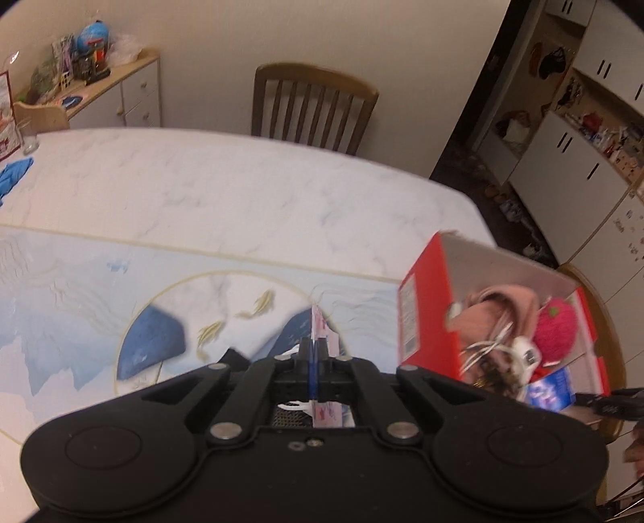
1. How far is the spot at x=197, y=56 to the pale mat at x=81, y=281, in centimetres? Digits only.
105.0
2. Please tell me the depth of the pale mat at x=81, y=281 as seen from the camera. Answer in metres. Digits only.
0.292
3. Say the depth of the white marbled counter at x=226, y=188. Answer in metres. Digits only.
0.439
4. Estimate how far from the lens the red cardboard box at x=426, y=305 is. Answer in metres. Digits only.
0.298
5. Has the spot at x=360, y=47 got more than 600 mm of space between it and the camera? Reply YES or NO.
YES
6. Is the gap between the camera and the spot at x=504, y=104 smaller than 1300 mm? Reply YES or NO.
NO
